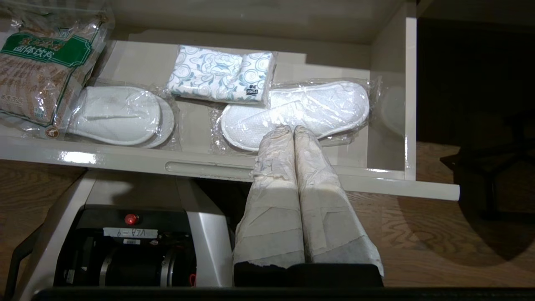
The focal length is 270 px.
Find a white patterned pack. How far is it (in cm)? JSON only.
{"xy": [218, 76], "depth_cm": 49.6}
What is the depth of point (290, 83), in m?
0.53
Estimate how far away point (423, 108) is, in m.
0.93
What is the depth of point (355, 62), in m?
0.54
